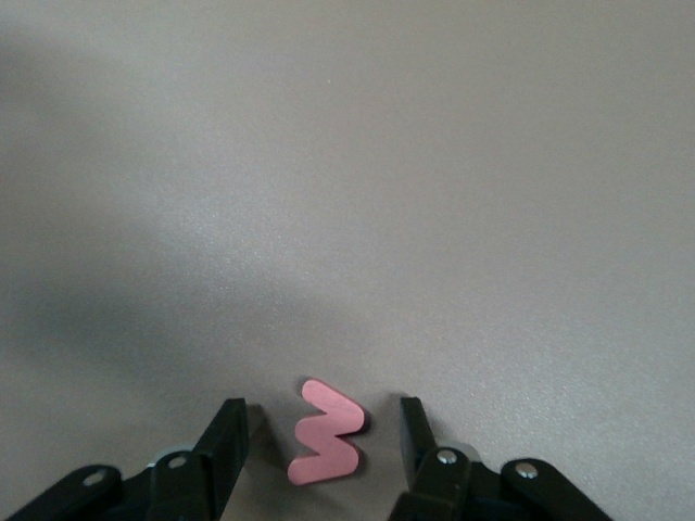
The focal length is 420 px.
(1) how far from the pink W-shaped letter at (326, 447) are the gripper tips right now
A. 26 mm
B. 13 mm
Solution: B
